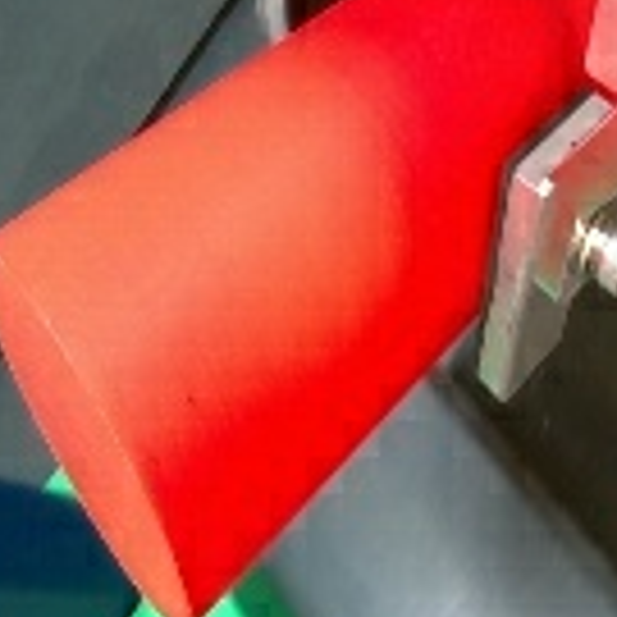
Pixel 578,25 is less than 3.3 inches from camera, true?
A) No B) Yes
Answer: A) No
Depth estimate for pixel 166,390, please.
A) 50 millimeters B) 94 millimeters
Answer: B) 94 millimeters
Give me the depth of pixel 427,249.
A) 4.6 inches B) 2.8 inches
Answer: A) 4.6 inches
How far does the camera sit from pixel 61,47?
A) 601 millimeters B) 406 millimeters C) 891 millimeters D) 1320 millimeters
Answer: B) 406 millimeters
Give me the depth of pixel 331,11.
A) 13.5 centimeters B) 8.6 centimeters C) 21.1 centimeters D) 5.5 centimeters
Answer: A) 13.5 centimeters
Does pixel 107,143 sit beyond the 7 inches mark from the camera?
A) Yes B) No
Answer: A) Yes
